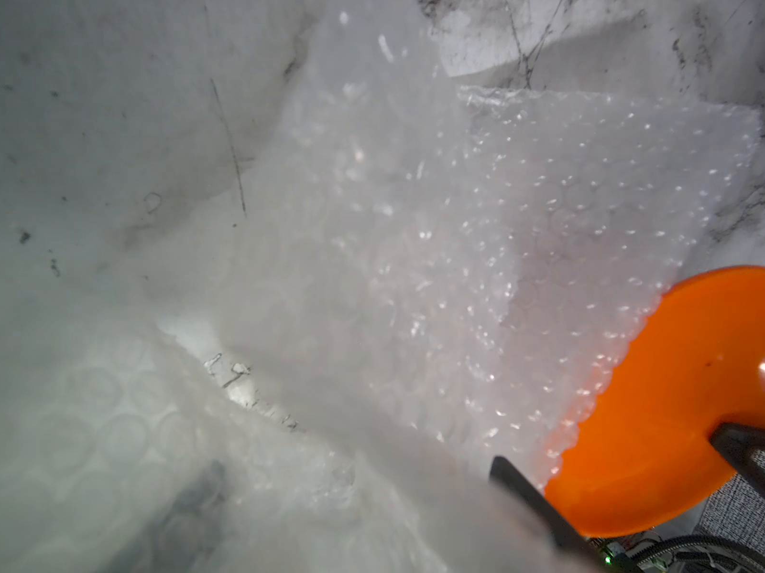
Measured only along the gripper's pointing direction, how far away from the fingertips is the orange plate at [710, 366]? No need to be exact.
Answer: 6 cm
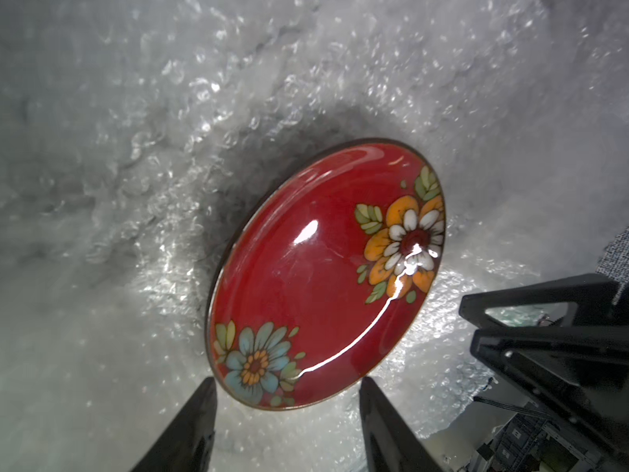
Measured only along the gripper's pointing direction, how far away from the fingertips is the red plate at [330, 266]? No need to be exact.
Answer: 7 cm
